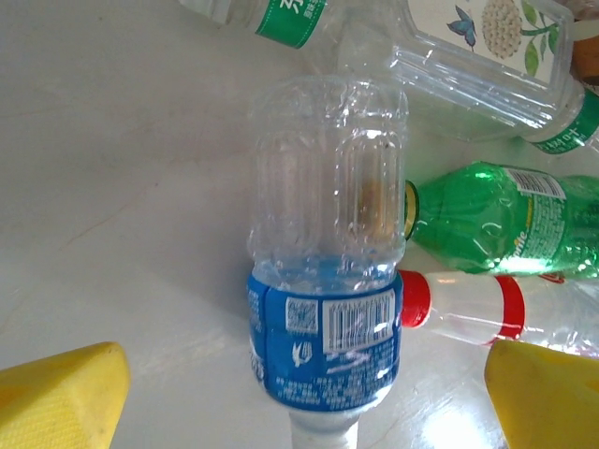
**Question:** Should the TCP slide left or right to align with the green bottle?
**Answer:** right

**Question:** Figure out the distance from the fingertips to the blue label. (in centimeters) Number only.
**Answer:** 3.6

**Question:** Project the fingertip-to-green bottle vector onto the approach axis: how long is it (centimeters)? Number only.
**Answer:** 8.9

